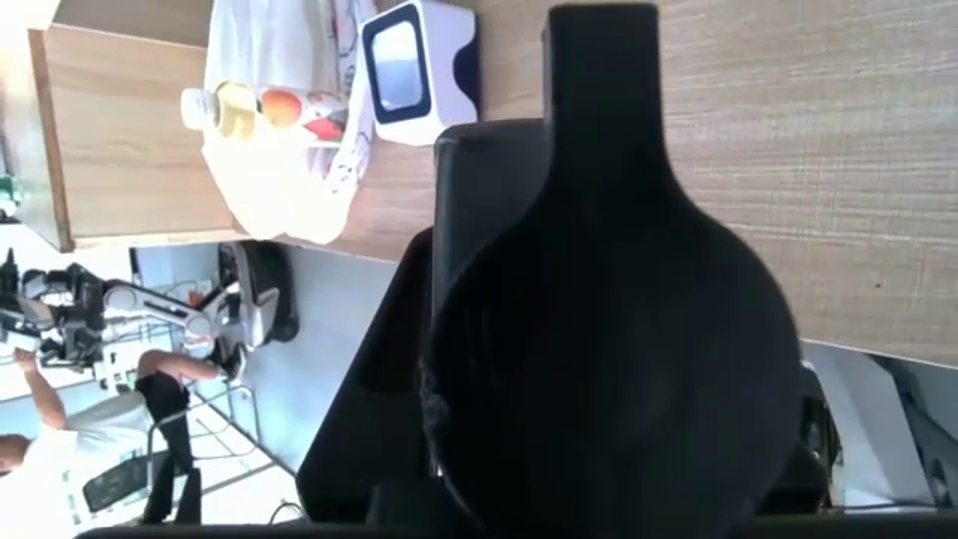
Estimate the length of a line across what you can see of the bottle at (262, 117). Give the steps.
Actual size ≈ 5.4 cm
Edges: (260, 137), (266, 87)
Apparent size = √((266 - 260)² + (137 - 87)²) = 50 px
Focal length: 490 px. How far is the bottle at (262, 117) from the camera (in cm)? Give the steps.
Distance from the camera = focal length · actual size / apparent size = 490 · 5.4 / 50 = 52.9 cm
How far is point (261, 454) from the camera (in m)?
2.962
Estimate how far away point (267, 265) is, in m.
2.372
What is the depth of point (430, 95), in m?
0.410
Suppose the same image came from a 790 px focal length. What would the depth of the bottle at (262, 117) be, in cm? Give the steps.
Distance from the camera = focal length · actual size / apparent size = 790 · 5.4 / 50 = 85.3 cm
